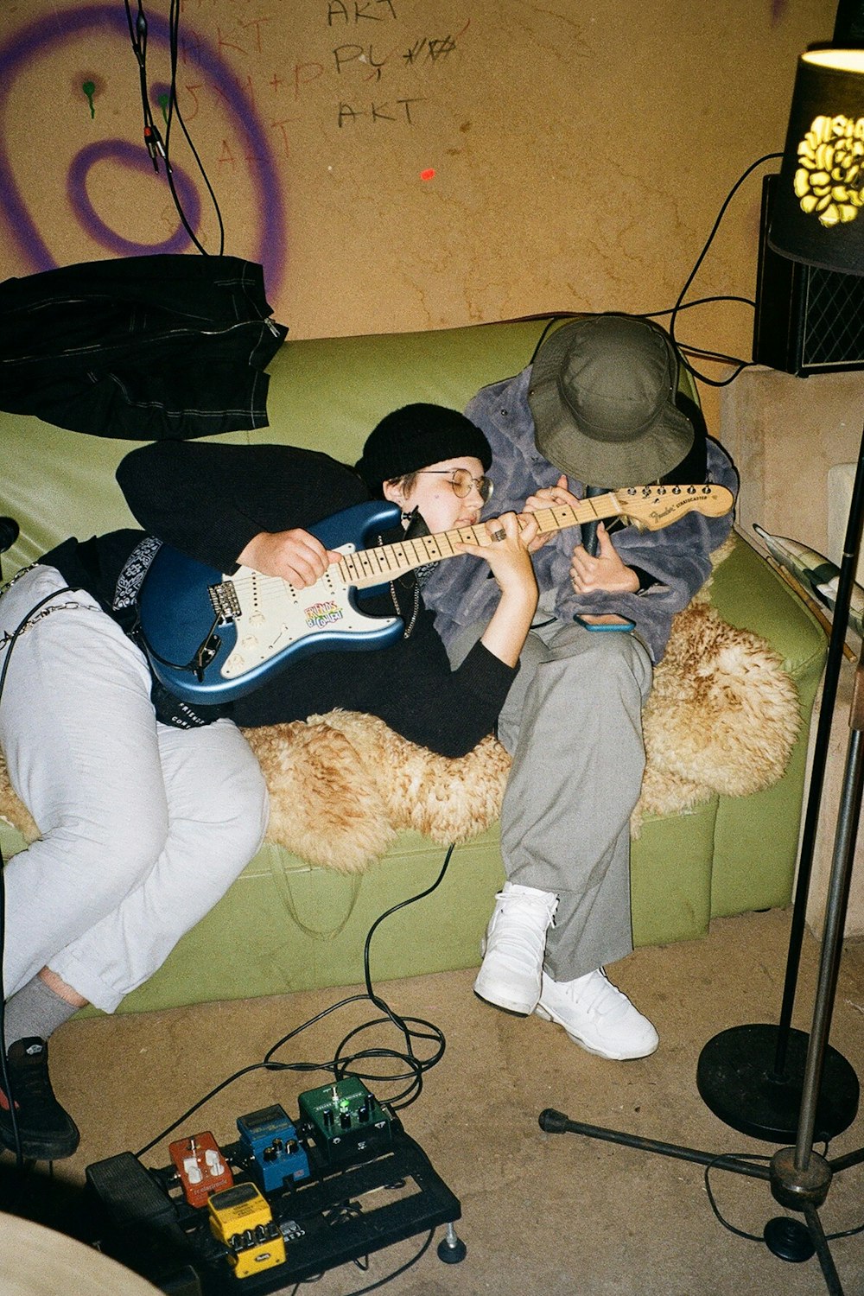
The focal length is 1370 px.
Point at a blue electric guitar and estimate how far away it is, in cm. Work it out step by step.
Pixel: (326, 616)
Endpoints: (144, 642), (729, 492)
Size in the image = √((729 − 144)² + (642 − 492)²) = 604 px
Physical size ≈ 92.1 cm
Depth = focal length × physical size / size in the image = 1370 × 92.1 / 604 = 208.9 cm
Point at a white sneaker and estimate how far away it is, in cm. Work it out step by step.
Pixel: (516, 948)
Endpoints: (504, 1007), (527, 886)
Size in the image = √((527 − 504)² + (1007 − 886)²) = 123 px
Physical size ≈ 18.5 cm
Depth = focal length × physical size / size in the image = 1370 × 18.5 / 123 = 206.1 cm
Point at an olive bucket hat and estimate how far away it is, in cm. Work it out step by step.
Pixel: (609, 401)
Endpoints: (581, 319), (638, 485)
Size in the image = √((638 − 581)² + (485 − 319)²) = 176 px
Physical size ≈ 27.0 cm
Depth = focal length × physical size / size in the image = 1370 × 27.0 / 176 = 210.2 cm
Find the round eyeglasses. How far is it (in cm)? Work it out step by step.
Pixel: (461, 481)
Endpoints: (422, 468), (491, 492)
Size in the image = √((491 − 422)² + (492 − 468)²) = 73 px
Physical size ≈ 11.8 cm
Depth = focal length × physical size / size in the image = 1370 × 11.8 / 73 = 221.5 cm
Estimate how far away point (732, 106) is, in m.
2.887
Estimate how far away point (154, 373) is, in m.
2.465
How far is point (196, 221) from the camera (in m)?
2.800
